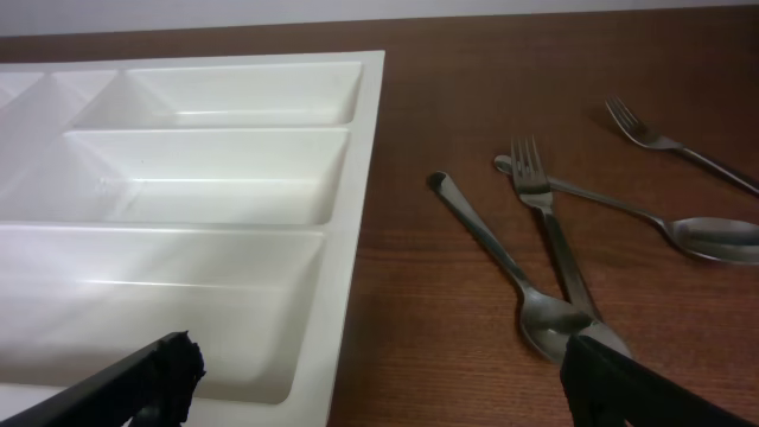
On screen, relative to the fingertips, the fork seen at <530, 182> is higher.
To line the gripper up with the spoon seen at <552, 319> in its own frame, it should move 10.3 centimetres right and 8.1 centimetres down.
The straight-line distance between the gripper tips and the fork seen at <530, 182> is 25.1 centimetres.
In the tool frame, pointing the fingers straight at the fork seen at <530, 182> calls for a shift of 12.1 centimetres right and 3.4 centimetres down.
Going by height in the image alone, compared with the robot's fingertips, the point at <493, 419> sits lower.
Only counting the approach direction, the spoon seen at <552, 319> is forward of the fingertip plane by 10.9 centimetres.
